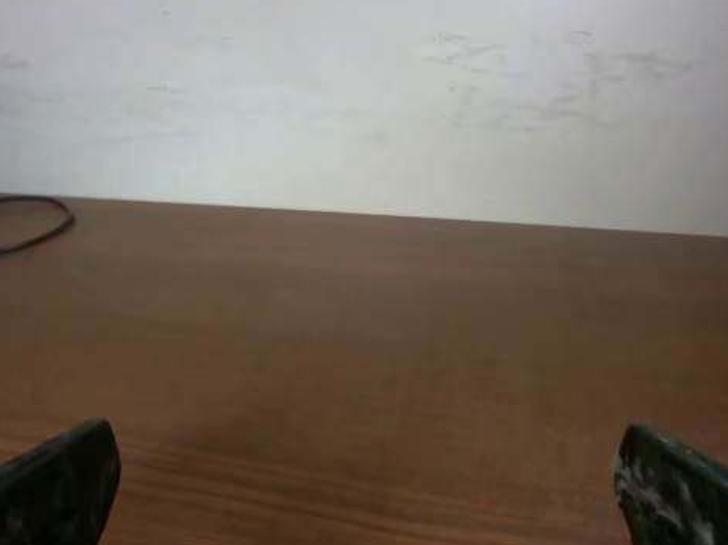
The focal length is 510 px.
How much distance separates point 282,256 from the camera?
540mm

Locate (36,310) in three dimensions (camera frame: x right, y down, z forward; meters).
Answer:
(-0.293, 0.034, 0.451)

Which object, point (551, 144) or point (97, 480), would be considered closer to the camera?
point (97, 480)

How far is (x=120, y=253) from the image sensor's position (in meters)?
0.549

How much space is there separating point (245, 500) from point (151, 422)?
9.5 cm

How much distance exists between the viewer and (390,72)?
1.816 ft

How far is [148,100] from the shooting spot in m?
0.612

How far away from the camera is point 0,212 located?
25.60 inches

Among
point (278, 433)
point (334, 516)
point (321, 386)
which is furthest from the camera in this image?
point (321, 386)

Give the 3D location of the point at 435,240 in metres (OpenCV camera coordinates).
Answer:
(0.081, -0.036, 0.573)

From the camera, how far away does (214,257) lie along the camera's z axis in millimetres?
537

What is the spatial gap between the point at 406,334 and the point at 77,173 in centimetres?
52.5

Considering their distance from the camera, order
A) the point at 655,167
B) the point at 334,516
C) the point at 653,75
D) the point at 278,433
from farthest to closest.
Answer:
the point at 655,167
the point at 653,75
the point at 278,433
the point at 334,516

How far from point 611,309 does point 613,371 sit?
3.64 inches

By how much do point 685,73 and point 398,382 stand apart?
0.436m

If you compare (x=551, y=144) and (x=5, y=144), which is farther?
(x=5, y=144)

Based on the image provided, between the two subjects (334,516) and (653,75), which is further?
(653,75)

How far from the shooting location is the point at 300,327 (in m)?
0.427

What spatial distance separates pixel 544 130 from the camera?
0.556 meters

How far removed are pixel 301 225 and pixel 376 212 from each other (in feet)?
0.315

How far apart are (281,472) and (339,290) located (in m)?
0.209

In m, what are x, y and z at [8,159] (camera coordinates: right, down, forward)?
(-0.481, -0.153, 0.682)

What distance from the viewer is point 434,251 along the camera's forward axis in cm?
55.0
